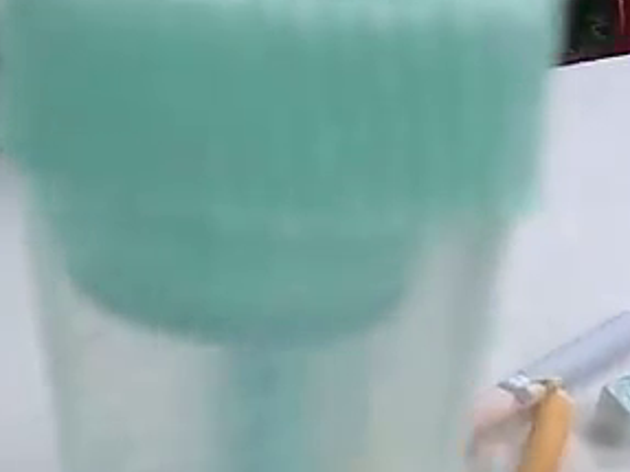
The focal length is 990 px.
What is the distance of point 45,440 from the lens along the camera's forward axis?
310mm

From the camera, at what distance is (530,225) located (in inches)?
15.98

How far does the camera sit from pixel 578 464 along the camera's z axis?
30.8 cm

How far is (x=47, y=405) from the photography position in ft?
1.058

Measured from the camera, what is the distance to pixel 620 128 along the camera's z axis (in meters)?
0.466

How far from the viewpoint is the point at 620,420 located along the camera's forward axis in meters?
0.317

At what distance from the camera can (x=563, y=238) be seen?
1.311ft

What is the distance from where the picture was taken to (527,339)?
353mm
